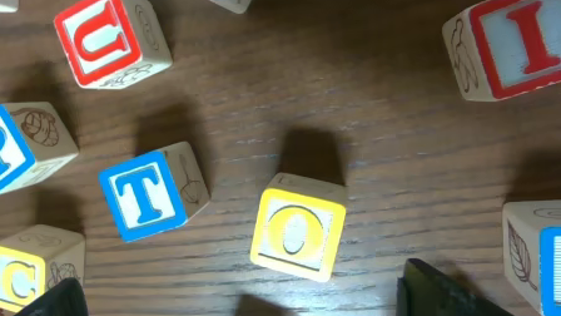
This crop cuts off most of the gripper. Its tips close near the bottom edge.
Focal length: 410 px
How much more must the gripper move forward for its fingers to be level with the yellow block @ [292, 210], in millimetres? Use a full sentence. Along the tool axis, the yellow block @ [292, 210] sits beyond the tool tip by 50 mm.
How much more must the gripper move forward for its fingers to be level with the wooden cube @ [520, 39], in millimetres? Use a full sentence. Along the tool axis, the wooden cube @ [520, 39] sits beyond the tool tip by 50 mm.
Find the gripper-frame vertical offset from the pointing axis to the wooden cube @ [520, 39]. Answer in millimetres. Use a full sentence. The TCP, moving up or down in gripper coordinates to center on the wooden cube @ [520, 39], needs to go 54 mm up.
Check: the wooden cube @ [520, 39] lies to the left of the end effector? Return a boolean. false
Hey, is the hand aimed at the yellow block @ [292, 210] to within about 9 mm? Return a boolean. false
